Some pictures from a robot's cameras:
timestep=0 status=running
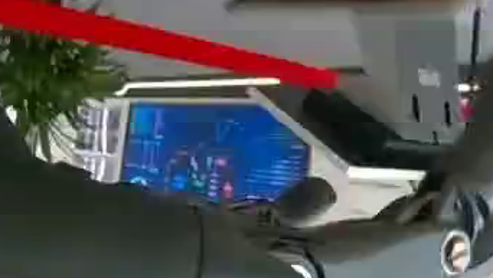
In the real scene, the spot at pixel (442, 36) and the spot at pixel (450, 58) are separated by 4.8 cm, point to point.
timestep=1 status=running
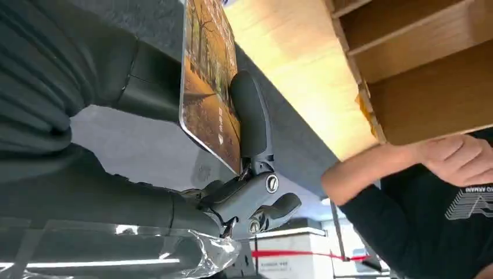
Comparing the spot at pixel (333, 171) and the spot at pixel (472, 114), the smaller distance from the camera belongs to the spot at pixel (472, 114).
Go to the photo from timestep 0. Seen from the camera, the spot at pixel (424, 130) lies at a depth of 115.7 cm.
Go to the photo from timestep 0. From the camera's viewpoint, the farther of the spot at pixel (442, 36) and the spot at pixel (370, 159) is the spot at pixel (442, 36).
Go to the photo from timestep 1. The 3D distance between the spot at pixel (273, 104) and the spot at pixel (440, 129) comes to 172.5 cm.
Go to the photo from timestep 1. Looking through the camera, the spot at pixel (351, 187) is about 60.4 cm away.
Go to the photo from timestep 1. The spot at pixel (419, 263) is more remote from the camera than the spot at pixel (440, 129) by 47.6 cm.
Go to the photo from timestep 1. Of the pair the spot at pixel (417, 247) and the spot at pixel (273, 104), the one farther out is the spot at pixel (273, 104).
